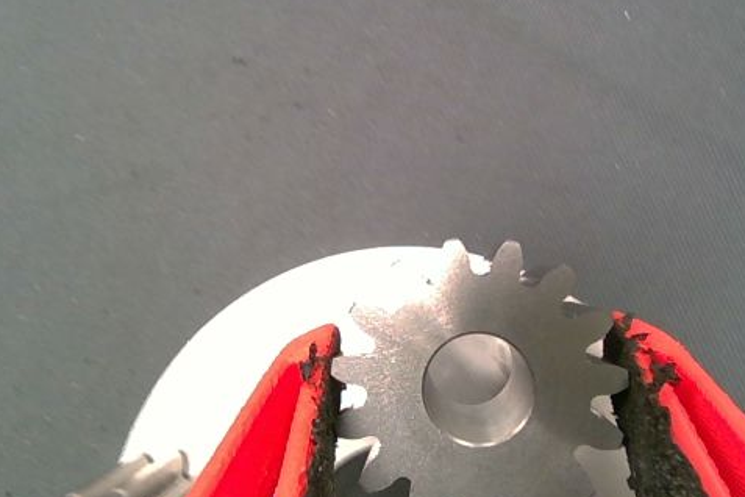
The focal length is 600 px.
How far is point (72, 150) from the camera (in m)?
0.152
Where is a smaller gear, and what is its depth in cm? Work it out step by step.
Pixel: (478, 389)
Edges: (361, 484), (599, 311)
Size in the image = sqrt((599 - 361)^2 + (484 - 311)^2) = 294 px
Actual size: about 3.9 cm
Distance = focal length * actual size / size in the image = 600 * 3.9 / 294 = 8.0 cm
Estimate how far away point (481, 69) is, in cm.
15.6
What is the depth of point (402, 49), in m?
0.156
